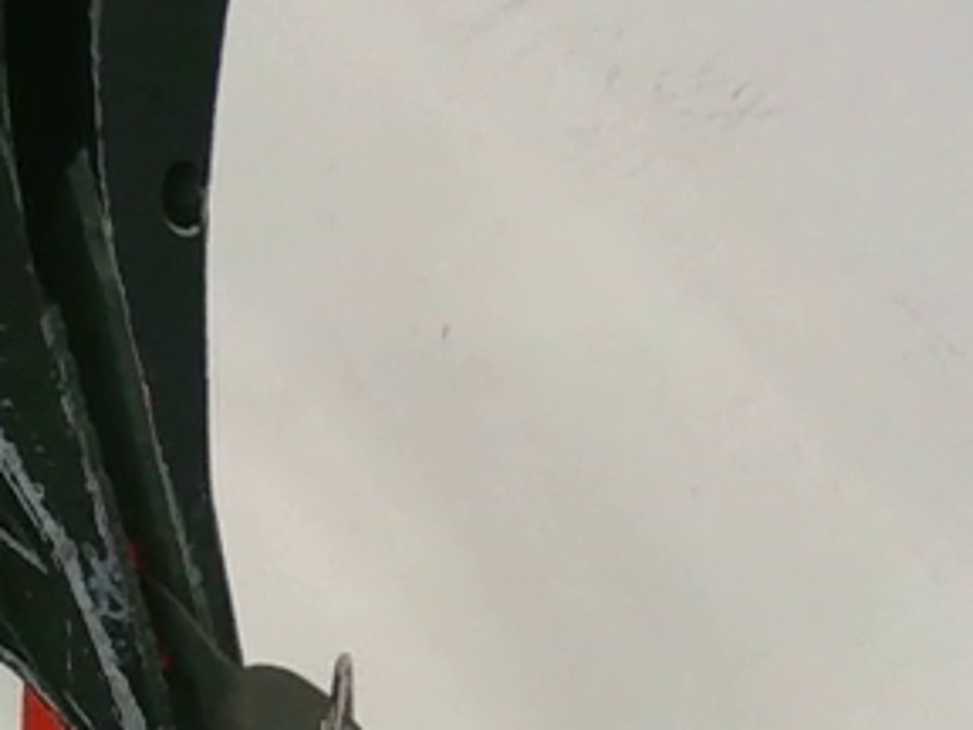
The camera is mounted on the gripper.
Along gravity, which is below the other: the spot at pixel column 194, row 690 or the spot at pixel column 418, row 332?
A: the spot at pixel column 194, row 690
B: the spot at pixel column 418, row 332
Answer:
B
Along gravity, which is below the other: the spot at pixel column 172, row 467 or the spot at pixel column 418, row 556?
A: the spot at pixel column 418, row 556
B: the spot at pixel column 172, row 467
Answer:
A
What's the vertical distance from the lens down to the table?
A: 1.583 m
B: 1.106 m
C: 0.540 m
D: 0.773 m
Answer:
C
